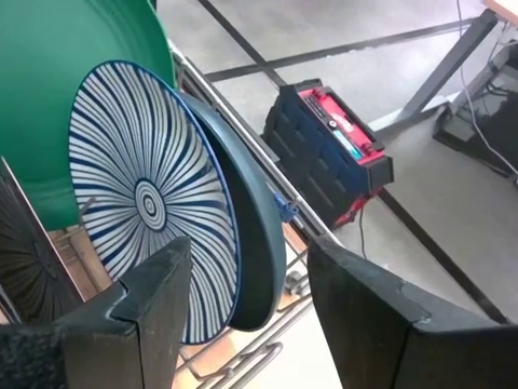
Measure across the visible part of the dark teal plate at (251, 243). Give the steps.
True span ~ 12.5 cm
Edge pixels: (226, 123), (265, 324)
Span in pixels = sqrt((265 - 226)**2 + (324 - 123)**2) = 205 px
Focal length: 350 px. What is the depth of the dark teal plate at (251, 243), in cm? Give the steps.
Depth = focal length * true span / span in pixels = 350 * 12.5 / 205 = 21.3 cm
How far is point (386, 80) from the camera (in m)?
2.208
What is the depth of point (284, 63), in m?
2.094
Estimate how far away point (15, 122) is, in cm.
30.2
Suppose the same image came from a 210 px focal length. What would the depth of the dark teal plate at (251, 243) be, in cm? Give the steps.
Depth = focal length * true span / span in pixels = 210 * 12.5 / 205 = 12.8 cm
